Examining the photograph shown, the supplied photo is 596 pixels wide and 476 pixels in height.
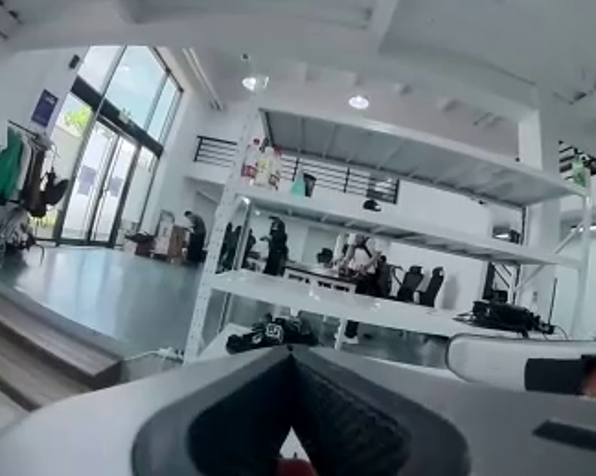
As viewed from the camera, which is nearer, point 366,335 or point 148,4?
point 148,4

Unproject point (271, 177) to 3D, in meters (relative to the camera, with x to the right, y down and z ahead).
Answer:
(-0.121, -0.278, 1.241)

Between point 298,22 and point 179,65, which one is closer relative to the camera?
point 298,22

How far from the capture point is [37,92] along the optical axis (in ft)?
7.78

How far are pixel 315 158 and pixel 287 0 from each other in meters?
1.17

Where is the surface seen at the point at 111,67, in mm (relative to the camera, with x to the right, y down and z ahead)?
(-3274, -2958, 3738)

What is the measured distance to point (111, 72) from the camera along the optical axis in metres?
3.78

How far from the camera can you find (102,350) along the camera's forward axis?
1.65 meters

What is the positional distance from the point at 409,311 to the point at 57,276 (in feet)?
10.87

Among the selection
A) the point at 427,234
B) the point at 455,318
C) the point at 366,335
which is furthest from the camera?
the point at 366,335

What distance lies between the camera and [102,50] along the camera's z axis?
11.037 ft

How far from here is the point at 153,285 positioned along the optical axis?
351.3 centimetres

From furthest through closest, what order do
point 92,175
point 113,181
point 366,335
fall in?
point 113,181, point 92,175, point 366,335

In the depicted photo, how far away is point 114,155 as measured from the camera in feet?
15.35

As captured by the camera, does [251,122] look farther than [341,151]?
No

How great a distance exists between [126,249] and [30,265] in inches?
127.86

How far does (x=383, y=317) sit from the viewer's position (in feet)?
3.80

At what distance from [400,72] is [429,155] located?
883mm

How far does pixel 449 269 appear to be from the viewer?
4350mm

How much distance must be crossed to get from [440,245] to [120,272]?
397.2 centimetres

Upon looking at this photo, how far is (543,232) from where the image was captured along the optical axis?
1.62 meters

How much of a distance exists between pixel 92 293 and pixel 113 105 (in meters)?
3.72

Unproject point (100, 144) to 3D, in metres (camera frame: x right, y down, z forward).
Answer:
(-3.624, -1.670, 4.221)
